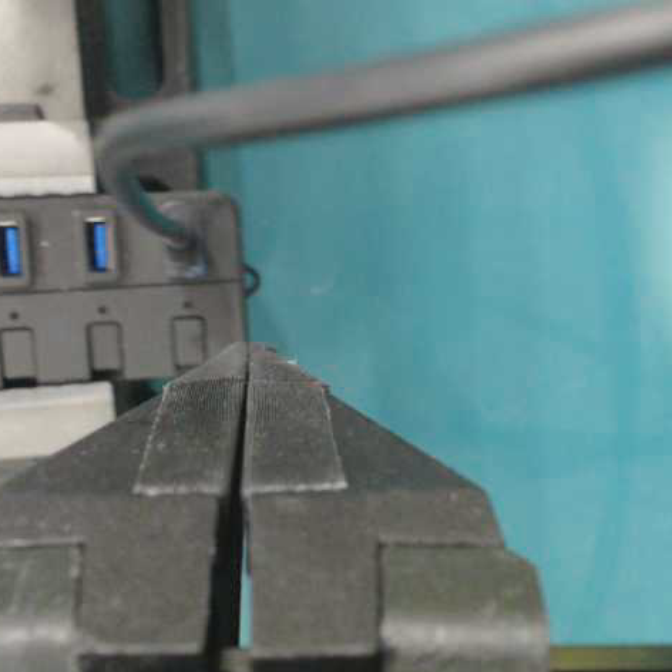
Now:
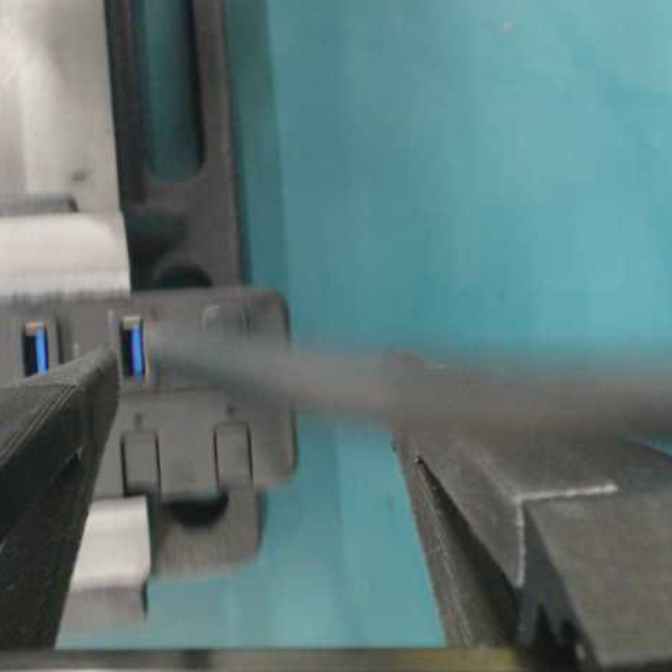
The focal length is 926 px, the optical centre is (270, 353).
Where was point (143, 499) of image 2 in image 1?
[107, 382]
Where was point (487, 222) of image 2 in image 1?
[429, 141]
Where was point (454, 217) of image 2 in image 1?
[398, 135]
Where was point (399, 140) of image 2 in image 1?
[347, 62]
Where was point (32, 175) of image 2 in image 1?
[1, 87]
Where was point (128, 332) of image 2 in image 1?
[92, 231]
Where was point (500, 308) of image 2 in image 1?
[440, 221]
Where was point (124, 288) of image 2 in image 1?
[89, 190]
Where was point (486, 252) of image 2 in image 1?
[427, 169]
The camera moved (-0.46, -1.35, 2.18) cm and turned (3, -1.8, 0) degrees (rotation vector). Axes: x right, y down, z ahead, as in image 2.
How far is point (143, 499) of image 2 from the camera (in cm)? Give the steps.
In image 1: (107, 382)
Lens distortion: small
Corrected for the turn = (107, 382) rotated by (-3, 1.8, 0) degrees = (136, 430)
Parallax in y = 430 - 499 = -69 px
Pixels from centre = 430 - 353 = 77 px
Depth = (focal length × move down - pixels from centre × move ahead) / parallax = (926 × (-1.35) - 77 × 2.18) / (-69) = (-1250.1 - 167.86) / (-69) = -1417.96 / (-69) = 20.6 cm
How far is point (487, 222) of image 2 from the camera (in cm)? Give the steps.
In image 1: (429, 141)
Lens distortion: small
Corrected for the turn = (429, 141) rotated by (-3, 1.8, 0) degrees = (457, 190)
Parallax in y = 190 - 222 = -32 px
Pixels from centre = 190 - 353 = -163 px
Depth = (focal length × move down - pixels from centre × move ahead) / parallax = (926 × (-1.35) - (-163) × 2.18) / (-32) = (-1250.1 - (-355.34)) / (-32) = -894.76 / (-32) = 28.0 cm
